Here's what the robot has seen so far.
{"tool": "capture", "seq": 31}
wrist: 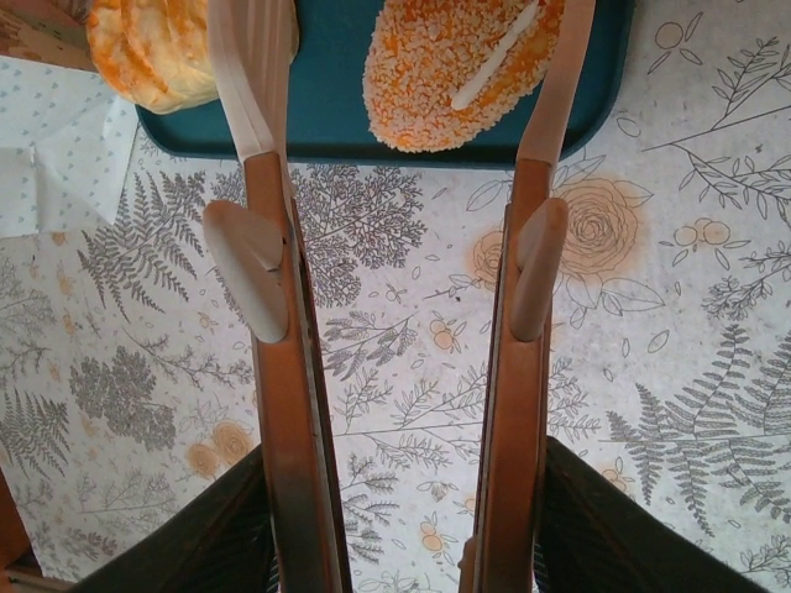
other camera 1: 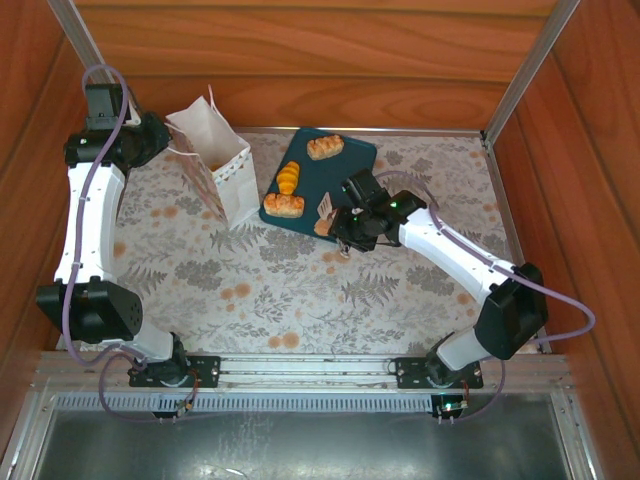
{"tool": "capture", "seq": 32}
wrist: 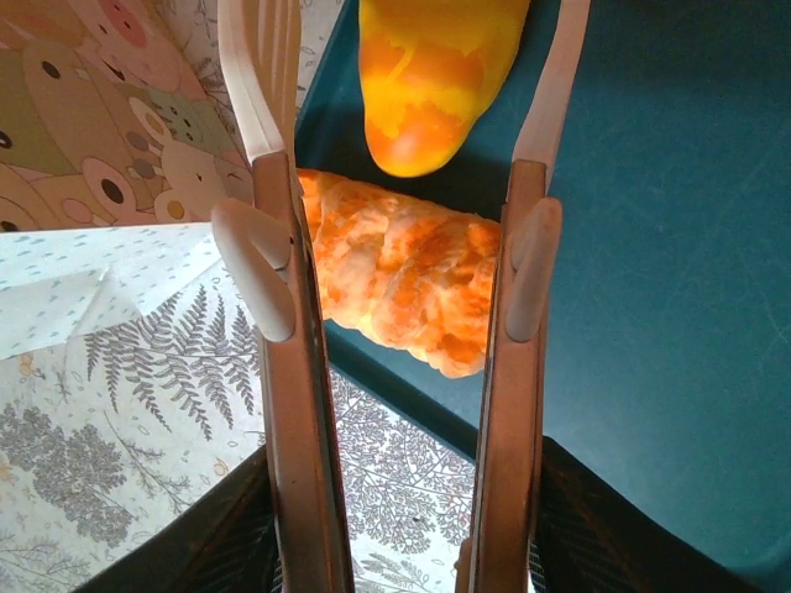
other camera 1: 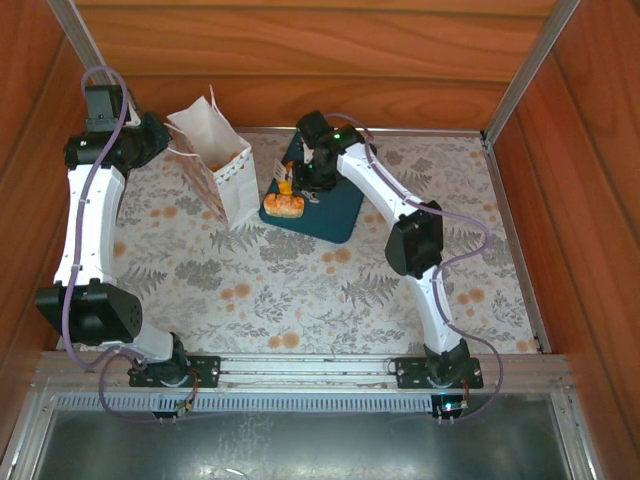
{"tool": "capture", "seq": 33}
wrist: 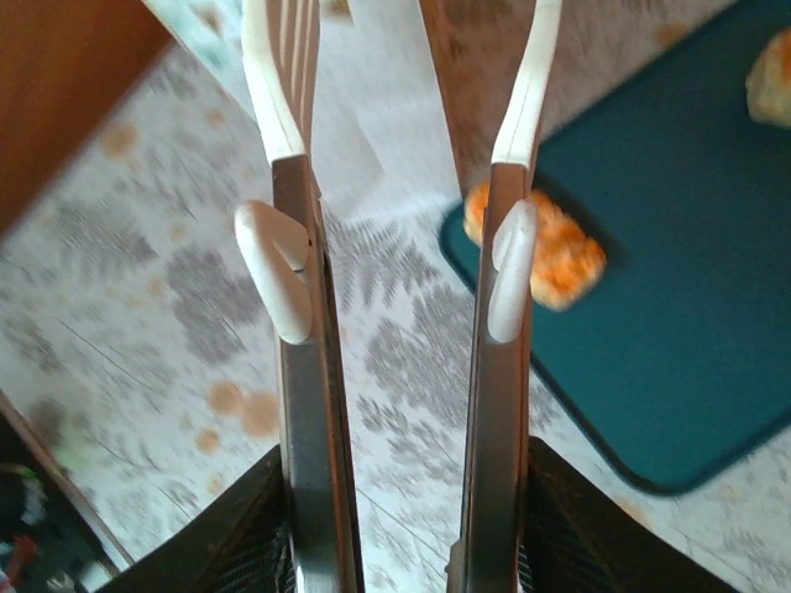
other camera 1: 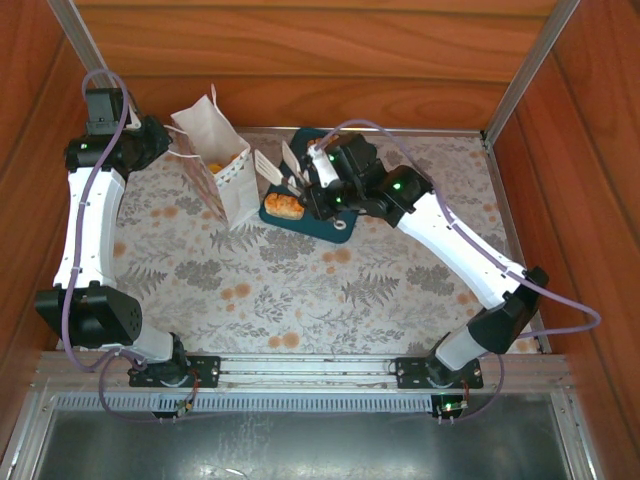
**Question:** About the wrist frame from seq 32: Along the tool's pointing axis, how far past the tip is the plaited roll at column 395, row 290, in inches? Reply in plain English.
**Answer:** Along the gripper's pointing direction, the plaited roll at column 395, row 290 lies ahead of the fingertips by 3.2 inches.

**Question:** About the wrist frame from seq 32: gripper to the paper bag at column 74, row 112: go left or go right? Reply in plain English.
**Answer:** With the gripper as reference, the paper bag at column 74, row 112 sits to the left.

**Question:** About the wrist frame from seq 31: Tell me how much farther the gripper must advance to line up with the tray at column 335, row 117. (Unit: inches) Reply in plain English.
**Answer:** Looking down the gripper's axis, the fingertips are behind the tray at column 335, row 117 by 7.3 inches.

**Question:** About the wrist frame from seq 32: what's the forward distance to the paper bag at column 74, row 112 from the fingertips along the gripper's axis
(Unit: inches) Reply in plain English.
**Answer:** Measured along the approach axis, the fingertips are short of the paper bag at column 74, row 112 by 3.8 inches.

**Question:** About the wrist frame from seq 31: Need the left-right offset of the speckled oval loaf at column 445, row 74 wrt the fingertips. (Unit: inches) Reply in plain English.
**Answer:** With respect to the gripper tips, the lateral displacement of the speckled oval loaf at column 445, row 74 is 0.6 inches to the right.

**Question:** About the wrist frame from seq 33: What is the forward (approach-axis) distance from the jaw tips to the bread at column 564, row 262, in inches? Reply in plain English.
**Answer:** Moving straight along its axis, the tool tip reaches the level of the bread at column 564, row 262 after 9.4 inches.

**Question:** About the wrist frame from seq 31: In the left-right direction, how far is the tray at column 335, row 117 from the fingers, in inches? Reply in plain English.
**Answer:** The off-center distance of the tray at column 335, row 117 from the gripper centerline is 1.3 inches to the left.

